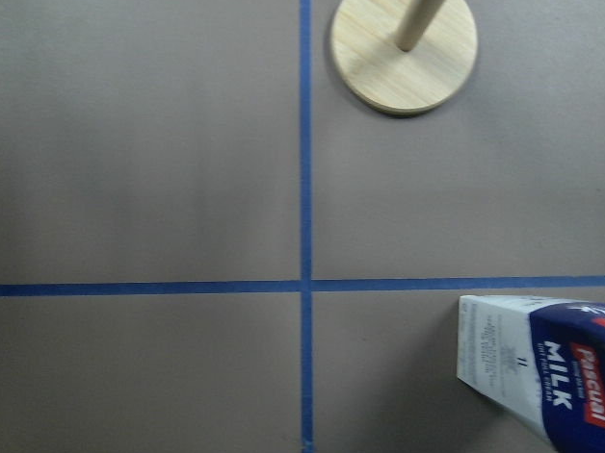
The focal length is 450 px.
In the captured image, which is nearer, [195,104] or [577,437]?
[577,437]

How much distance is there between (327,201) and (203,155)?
0.112 m

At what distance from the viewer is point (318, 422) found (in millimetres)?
376

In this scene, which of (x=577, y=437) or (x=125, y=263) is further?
(x=125, y=263)

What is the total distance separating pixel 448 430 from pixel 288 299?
177 mm

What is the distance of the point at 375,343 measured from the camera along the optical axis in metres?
0.381

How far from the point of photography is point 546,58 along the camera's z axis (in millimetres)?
396

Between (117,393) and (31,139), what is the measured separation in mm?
224

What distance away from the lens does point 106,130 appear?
377 millimetres

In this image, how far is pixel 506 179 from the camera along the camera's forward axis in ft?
1.282

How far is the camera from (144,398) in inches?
14.57

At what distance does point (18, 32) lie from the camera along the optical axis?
0.376 metres

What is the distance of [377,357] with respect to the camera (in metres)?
0.380

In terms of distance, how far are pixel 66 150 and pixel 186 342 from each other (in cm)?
19.0

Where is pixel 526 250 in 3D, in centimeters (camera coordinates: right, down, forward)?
(19.5, 2.1, 38.9)

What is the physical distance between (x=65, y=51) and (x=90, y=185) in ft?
0.379

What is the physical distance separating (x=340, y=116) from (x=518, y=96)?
0.159 m

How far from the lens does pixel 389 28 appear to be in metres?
0.379

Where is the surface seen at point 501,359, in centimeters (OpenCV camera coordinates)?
(13.3, 8.9, 29.9)

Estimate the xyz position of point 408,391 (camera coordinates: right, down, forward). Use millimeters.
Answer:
(91, 141, 381)
